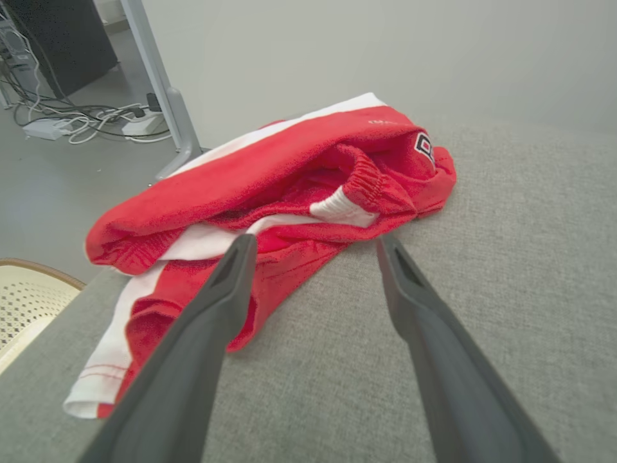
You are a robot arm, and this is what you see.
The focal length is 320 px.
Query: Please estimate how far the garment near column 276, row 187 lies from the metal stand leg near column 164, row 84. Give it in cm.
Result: 82.5
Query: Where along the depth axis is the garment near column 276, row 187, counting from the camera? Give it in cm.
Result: 18.1
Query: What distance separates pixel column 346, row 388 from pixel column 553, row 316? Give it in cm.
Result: 10.0
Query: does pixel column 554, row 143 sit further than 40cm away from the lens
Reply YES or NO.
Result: NO
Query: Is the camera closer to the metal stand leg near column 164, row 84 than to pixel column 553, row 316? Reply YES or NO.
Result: NO
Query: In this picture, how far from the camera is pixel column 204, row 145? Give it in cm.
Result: 92.3
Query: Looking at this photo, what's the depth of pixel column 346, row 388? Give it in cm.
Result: 13.2
